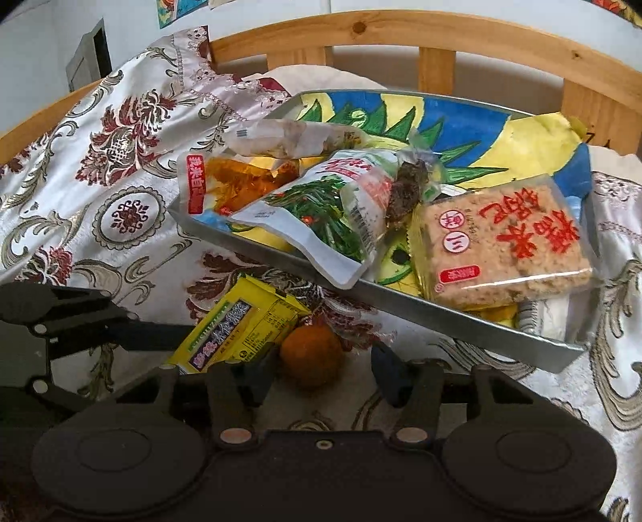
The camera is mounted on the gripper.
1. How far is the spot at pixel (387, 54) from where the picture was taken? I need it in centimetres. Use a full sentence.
The spot at pixel (387, 54) sits 32.4 centimetres from the camera.
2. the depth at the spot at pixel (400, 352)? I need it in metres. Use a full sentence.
The camera sees the spot at pixel (400, 352) at a depth of 0.158 metres.
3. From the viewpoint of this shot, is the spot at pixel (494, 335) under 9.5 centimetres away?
Nope.
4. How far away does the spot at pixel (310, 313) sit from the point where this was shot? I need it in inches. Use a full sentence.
The spot at pixel (310, 313) is at a depth of 7.2 inches.
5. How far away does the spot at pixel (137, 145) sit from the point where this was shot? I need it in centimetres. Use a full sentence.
From where the picture was taken, the spot at pixel (137, 145) is about 33.7 centimetres away.
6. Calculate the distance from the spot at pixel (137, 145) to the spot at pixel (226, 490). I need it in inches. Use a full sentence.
The distance separating the spot at pixel (137, 145) and the spot at pixel (226, 490) is roughly 17.6 inches.
